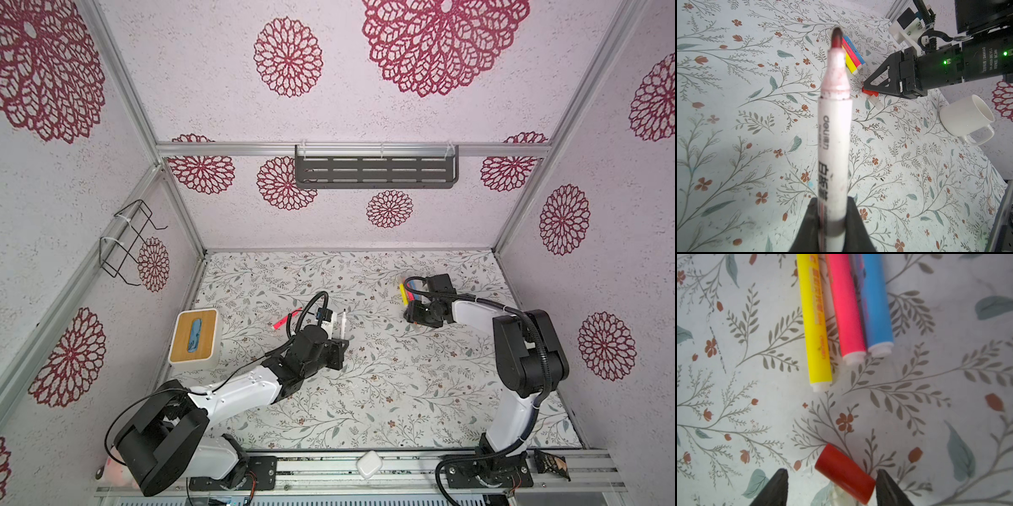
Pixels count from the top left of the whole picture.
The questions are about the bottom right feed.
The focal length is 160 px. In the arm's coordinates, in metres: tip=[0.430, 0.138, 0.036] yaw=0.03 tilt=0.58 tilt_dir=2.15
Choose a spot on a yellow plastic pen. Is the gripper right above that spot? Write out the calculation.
Yellow plastic pen: pixel (818, 326)
Spot straight below the gripper: (833, 473)
Error right in the picture ≈ -0.008 m
Error up in the picture ≈ 0.088 m
Picture right, in the arm's axes = (cos(yaw), sin(yaw)) = (cos(0.03), sin(0.03)) = (1.000, 0.030)
Picture up, in the arm's axes = (-sin(yaw), cos(yaw)) = (-0.030, 1.000)
Move = error right × picture right + error up × picture up = -0.008 × (1.000, 0.030) + 0.088 × (-0.030, 1.000) = (-0.011, 0.088) m
Target = tip + move = (0.430, 0.138) + (-0.011, 0.088) = (0.419, 0.226) m
Distance to move = √((-0.011)² + 0.088²) = 0.089 m
Lined up (within 0.02 m)? 0.089 ≥ 0.02, so no
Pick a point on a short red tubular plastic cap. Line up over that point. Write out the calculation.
Short red tubular plastic cap: pixel (845, 473)
Spot straight below the gripper: (833, 473)
Error right in the picture ≈ 0.008 m
Error up in the picture ≈ 0.000 m
Picture right, in the arm's axes = (cos(yaw), sin(yaw)) = (cos(0.03), sin(0.03)) = (1.000, 0.030)
Picture up, in the arm's axes = (-sin(yaw), cos(yaw)) = (-0.030, 1.000)
Move = error right × picture right + error up × picture up = 0.008 × (1.000, 0.030) + 0.000 × (-0.030, 1.000) = (0.008, 0.000) m
Target = tip + move = (0.430, 0.138) + (0.008, 0.000) = (0.438, 0.138) m
Distance to move = √(0.008² + 0.000²) = 0.008 m
Lined up before moving (within 0.02 m)? 0.008 < 0.02, so yes
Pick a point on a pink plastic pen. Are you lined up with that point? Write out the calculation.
Pink plastic pen: pixel (845, 307)
Spot straight below the gripper: (833, 473)
Error right in the picture ≈ 0.010 m
Error up in the picture ≈ 0.096 m
Picture right, in the arm's axes = (cos(yaw), sin(yaw)) = (cos(0.03), sin(0.03)) = (1.000, 0.030)
Picture up, in the arm's axes = (-sin(yaw), cos(yaw)) = (-0.030, 1.000)
Move = error right × picture right + error up × picture up = 0.010 × (1.000, 0.030) + 0.096 × (-0.030, 1.000) = (0.007, 0.096) m
Target = tip + move = (0.430, 0.138) + (0.007, 0.096) = (0.437, 0.234) m
Distance to move = √(0.007² + 0.096²) = 0.096 m
Lined up (within 0.02 m)? 0.096 ≥ 0.02, so no
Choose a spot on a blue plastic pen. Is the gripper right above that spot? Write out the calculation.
Blue plastic pen: pixel (875, 302)
Spot straight below the gripper: (833, 473)
Error right in the picture ≈ 0.028 m
Error up in the picture ≈ 0.096 m
Picture right, in the arm's axes = (cos(yaw), sin(yaw)) = (cos(0.03), sin(0.03)) = (1.000, 0.030)
Picture up, in the arm's axes = (-sin(yaw), cos(yaw)) = (-0.030, 1.000)
Move = error right × picture right + error up × picture up = 0.028 × (1.000, 0.030) + 0.096 × (-0.030, 1.000) = (0.025, 0.097) m
Target = tip + move = (0.430, 0.138) + (0.025, 0.097) = (0.455, 0.235) m
Distance to move = √(0.025² + 0.097²) = 0.100 m
Lined up (within 0.02 m)? 0.100 ≥ 0.02, so no
